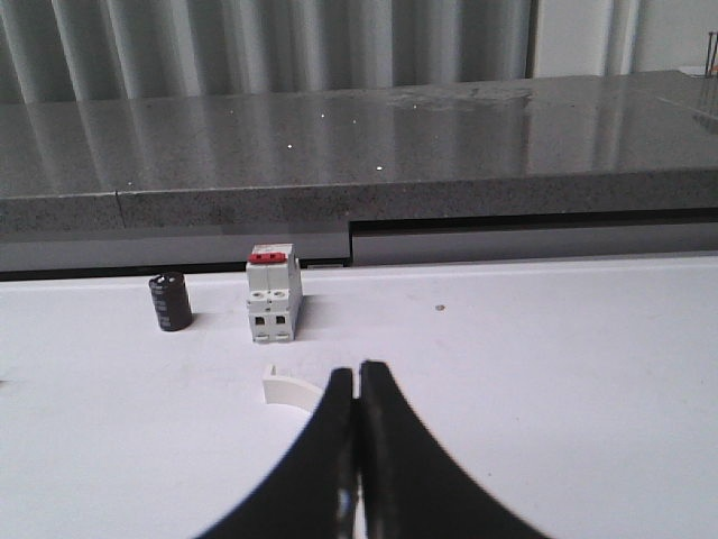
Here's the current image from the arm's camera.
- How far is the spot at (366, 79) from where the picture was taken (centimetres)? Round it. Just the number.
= 105
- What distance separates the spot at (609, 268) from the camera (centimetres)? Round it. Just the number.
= 56
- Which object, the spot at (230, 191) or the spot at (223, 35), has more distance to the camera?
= spot at (223, 35)
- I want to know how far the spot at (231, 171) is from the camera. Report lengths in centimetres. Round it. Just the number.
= 61
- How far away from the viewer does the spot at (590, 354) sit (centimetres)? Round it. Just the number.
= 44
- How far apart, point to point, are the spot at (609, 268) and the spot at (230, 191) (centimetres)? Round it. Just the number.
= 39
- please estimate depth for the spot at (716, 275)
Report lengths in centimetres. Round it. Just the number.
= 53
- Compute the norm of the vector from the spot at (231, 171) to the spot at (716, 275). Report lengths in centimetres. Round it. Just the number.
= 50
